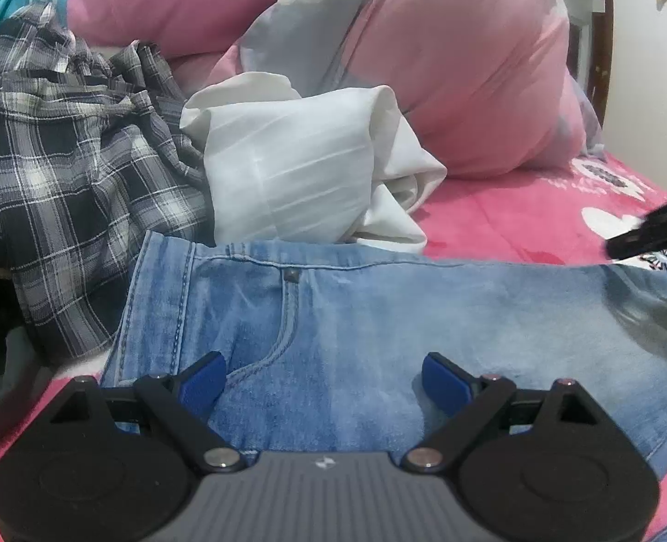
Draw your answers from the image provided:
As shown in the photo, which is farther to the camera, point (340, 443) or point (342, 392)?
point (342, 392)

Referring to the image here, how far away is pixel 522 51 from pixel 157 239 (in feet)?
1.346

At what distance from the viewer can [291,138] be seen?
0.227 meters

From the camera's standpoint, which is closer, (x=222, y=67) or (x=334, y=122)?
(x=334, y=122)

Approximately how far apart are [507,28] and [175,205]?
14.17 inches

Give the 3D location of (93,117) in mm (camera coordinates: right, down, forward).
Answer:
(-162, -106, 177)

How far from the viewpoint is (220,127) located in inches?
9.48

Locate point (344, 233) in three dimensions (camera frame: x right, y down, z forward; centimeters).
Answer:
(0.8, -2.7, 25.2)

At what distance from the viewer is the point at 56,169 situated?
14.9 cm

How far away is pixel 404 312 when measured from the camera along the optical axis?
0.193 m

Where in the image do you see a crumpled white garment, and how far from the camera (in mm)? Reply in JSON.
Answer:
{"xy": [298, 167], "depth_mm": 226}

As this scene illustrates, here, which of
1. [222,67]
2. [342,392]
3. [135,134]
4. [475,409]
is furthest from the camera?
[222,67]

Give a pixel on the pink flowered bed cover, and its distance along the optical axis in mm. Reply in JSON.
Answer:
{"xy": [528, 219], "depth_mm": 336}

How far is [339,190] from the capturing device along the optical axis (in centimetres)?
23.7

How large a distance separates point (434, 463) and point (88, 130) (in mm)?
252

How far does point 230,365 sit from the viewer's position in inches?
6.34

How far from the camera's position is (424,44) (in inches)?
10.55

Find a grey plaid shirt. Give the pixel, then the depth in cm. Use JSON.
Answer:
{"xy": [59, 167], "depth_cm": 15.1}

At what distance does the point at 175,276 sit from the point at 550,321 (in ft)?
0.780

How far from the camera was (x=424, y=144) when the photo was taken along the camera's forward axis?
363mm
